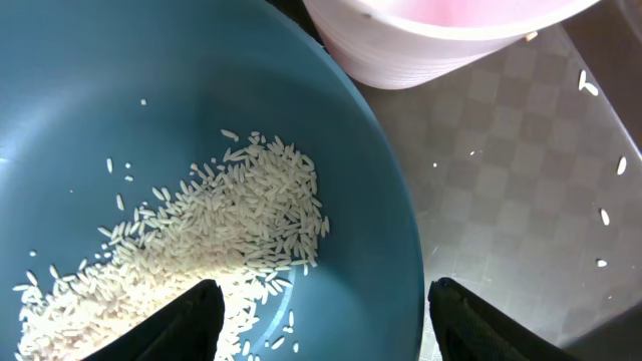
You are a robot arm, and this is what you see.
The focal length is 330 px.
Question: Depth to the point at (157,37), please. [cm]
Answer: Around 11.6 centimeters.

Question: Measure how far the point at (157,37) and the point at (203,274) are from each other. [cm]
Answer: Around 9.2 centimeters.

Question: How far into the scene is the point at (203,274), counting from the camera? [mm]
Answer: Around 132 millimeters.

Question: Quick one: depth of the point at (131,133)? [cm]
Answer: Around 13.5 centimeters.

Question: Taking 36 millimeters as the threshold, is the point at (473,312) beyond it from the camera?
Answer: Yes.

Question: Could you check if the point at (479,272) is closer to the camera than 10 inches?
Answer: Yes.

